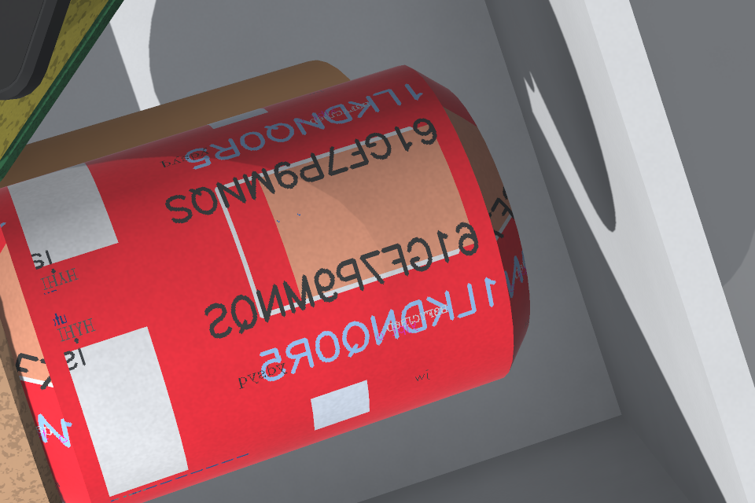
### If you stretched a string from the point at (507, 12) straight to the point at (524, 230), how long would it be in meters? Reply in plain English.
0.086 m

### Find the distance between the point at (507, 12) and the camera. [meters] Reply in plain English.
Maybe 0.462 m.

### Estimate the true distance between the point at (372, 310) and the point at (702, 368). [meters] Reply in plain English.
~0.059 m

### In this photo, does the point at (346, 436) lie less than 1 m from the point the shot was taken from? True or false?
true

